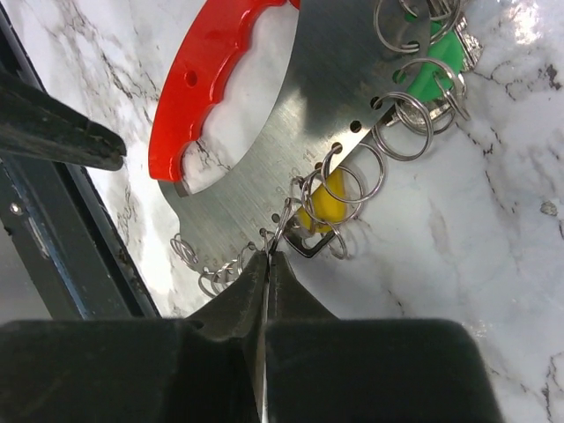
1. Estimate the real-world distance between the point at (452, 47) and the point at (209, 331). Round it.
That's roughly 10 cm.
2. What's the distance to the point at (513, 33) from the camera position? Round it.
10 cm, roughly.
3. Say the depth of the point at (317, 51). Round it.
Close to 12 cm.
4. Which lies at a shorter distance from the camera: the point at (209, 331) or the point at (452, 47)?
Looks like the point at (209, 331).
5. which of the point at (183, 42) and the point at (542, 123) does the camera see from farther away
I'd go with the point at (183, 42).
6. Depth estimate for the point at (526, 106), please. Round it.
Its depth is about 10 cm.
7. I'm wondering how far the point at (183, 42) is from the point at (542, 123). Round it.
I get 14 cm.
